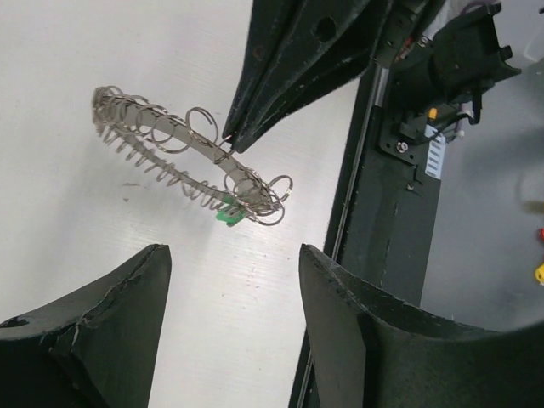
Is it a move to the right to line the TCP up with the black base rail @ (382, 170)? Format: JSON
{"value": true}
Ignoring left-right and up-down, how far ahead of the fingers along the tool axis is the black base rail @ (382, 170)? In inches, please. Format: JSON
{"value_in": 10.5}
